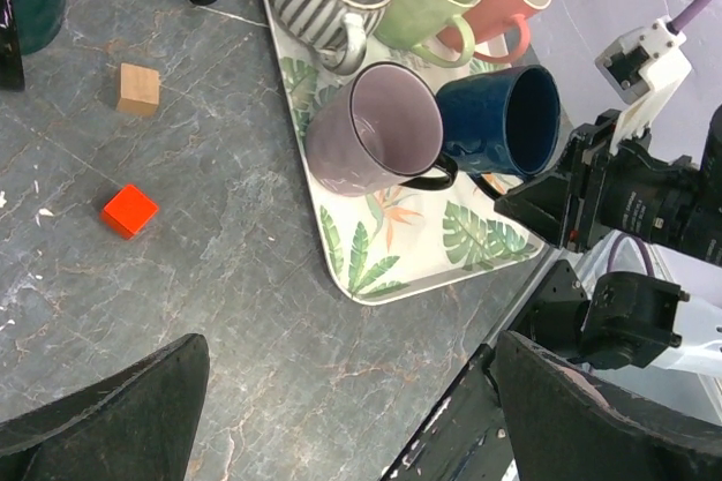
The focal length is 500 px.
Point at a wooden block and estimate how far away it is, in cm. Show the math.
Location: (138, 81)
Endpoints: (137, 114), (139, 67)
Size in pixels = sqrt((139 - 137)^2 + (114 - 67)^2) = 47 px
Actual size: about 3.1 cm
Distance from the camera = focal length * actual size / size in pixels = 500 * 3.1 / 47 = 33.0 cm
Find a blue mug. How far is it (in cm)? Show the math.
Location: (499, 106)
Endpoints: (495, 71), (506, 173)
Size in pixels = sqrt((506 - 495)^2 + (173 - 71)^2) = 103 px
Actual size: about 8.2 cm
Distance from the camera = focal length * actual size / size in pixels = 500 * 8.2 / 103 = 39.8 cm
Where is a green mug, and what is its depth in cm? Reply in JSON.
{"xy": [0, 29], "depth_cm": 26.3}
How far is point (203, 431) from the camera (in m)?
0.361
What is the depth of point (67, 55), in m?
0.338
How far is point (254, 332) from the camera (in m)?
0.390
